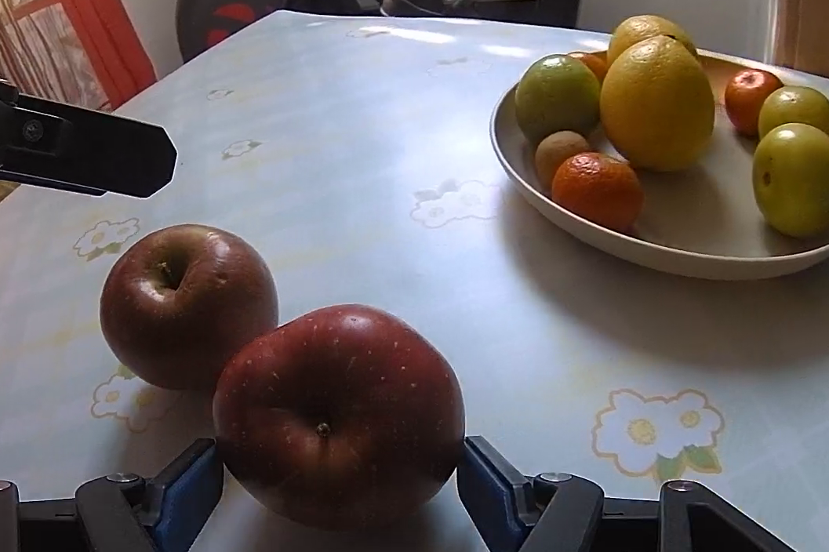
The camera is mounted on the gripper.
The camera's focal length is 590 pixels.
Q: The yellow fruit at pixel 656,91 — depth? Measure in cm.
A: ~21.2 centimeters
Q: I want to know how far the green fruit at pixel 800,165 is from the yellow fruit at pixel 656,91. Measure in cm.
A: ~7.0 centimeters
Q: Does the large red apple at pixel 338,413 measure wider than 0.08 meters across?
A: no
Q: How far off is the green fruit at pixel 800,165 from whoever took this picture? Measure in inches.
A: ~6.9 inches
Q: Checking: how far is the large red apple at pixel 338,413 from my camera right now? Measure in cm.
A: ~12.1 centimeters
